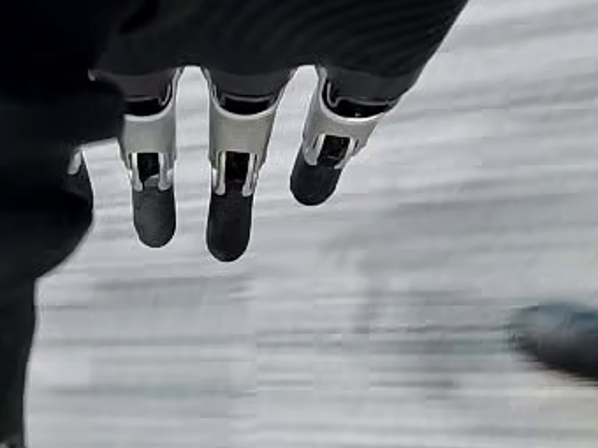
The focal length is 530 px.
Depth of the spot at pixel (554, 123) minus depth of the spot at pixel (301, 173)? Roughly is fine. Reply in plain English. My estimate is 425 mm.
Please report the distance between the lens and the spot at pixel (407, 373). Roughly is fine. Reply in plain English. Estimated at 552 mm.
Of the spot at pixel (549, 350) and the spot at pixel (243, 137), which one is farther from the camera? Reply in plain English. The spot at pixel (549, 350) is farther.
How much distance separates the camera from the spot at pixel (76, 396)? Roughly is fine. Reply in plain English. Close to 587 mm.
